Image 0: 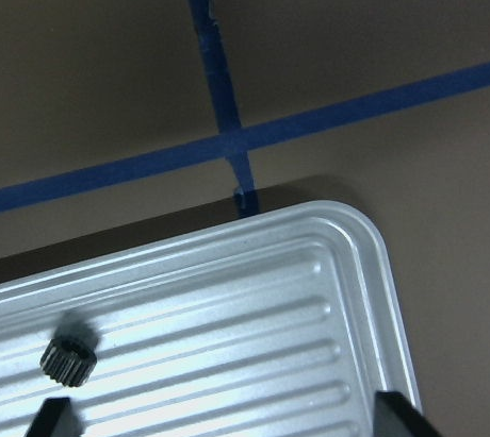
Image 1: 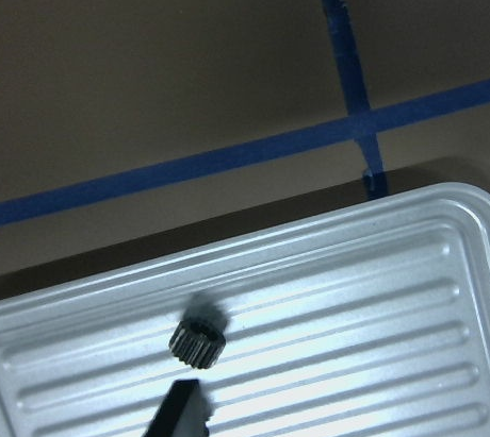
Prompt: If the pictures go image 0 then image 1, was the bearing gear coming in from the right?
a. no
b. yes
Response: a

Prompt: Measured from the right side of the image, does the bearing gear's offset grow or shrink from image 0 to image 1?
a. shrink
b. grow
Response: a

